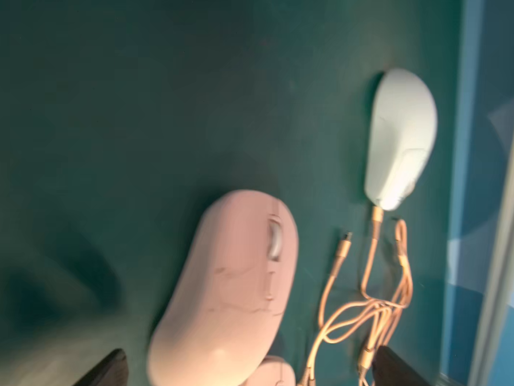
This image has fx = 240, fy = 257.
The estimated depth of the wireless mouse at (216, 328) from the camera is 10 centimetres.
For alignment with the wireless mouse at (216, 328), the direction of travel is left.
